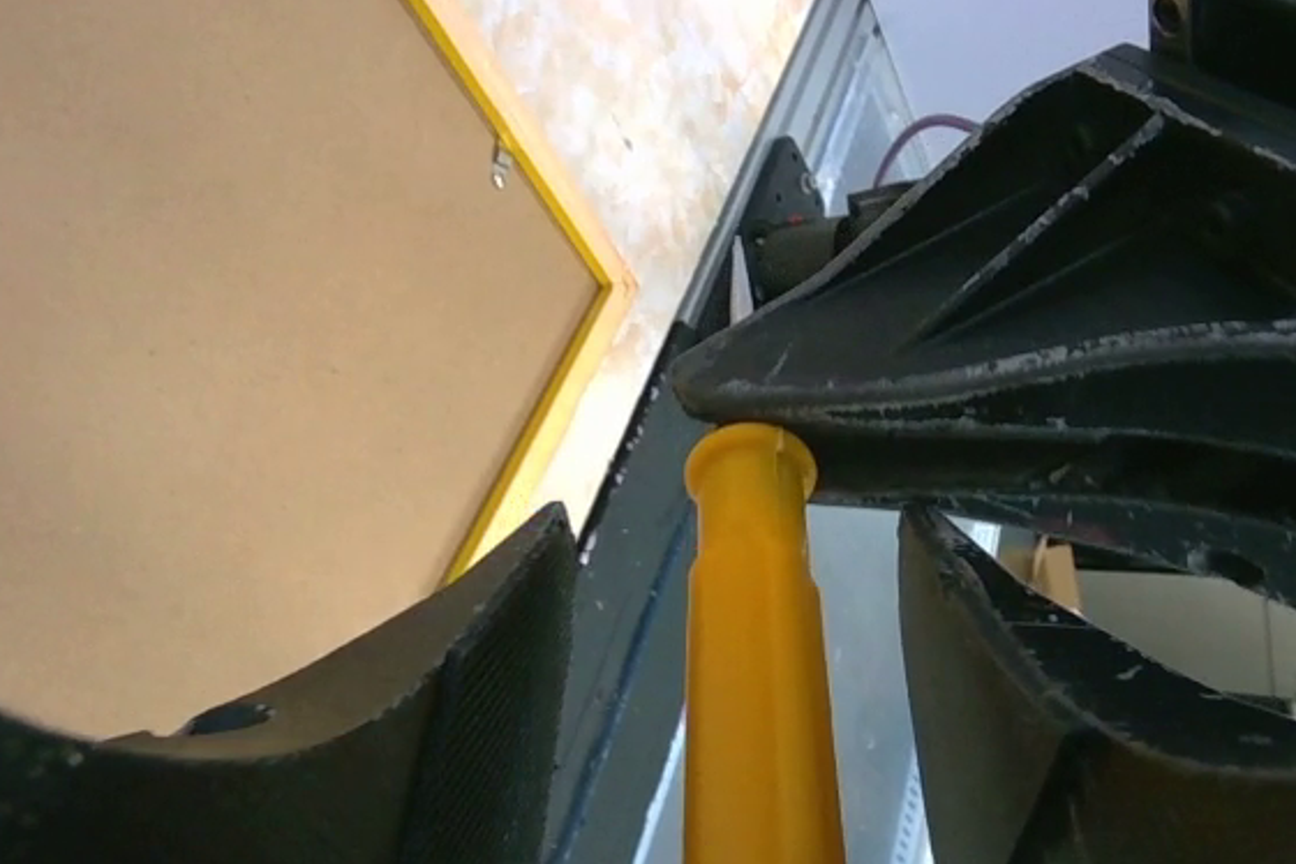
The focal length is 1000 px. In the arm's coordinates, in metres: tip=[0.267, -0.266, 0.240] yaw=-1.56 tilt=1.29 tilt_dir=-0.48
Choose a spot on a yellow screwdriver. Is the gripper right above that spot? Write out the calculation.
Yellow screwdriver: at (761, 807)
Spot straight below the gripper: (739, 531)
Offset right in the picture: about -0.035 m, ignoring height (the point only appears right of the landing spot because of the viewpoint)
Offset up in the picture: about -0.029 m
Picture right, in the arm's axes = (cos(yaw), sin(yaw)) = (cos(-1.56), sin(-1.56)) = (0.011, -1.000)
Picture up, in the arm's axes = (-sin(yaw), cos(yaw)) = (1.000, 0.011)
Move = offset right * picture right + offset up * picture up = -0.035 * (0.011, -1.000) + (-0.029) * (1.000, 0.011) = (-0.029, 0.035) m
Target = tip + move = (0.267, -0.266) + (-0.029, 0.035) = (0.238, -0.231) m
Length of the move = sqrt((-0.029)^2 + 0.035^2) = 0.045 m
Lined up (within 0.02 m)? 0.045 >= 0.02, so no
